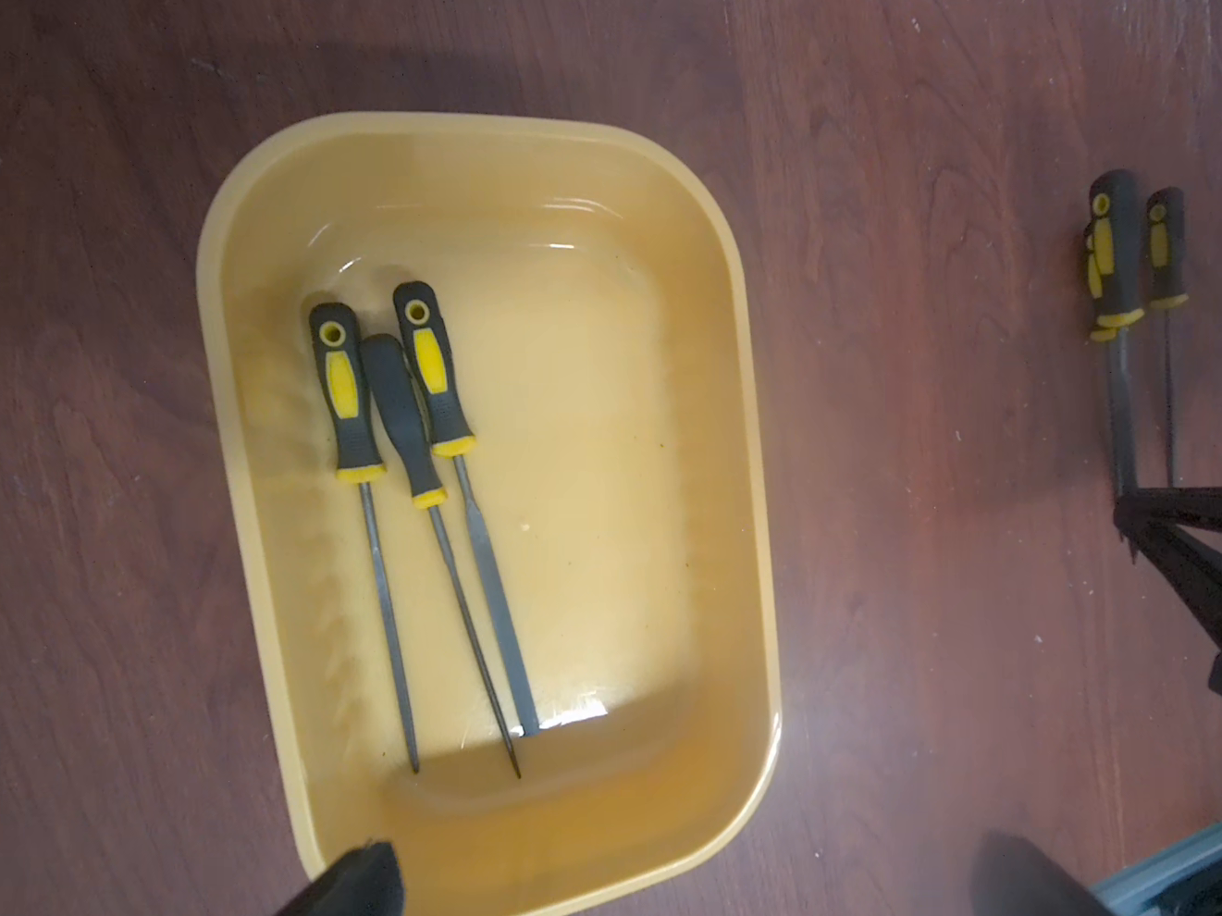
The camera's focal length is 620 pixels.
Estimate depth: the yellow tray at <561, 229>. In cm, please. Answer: Maybe 25.9 centimetres.
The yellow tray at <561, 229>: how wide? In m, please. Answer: Looks like 0.165 metres.
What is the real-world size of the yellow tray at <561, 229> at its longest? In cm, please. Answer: Roughly 25.3 centimetres at its longest.
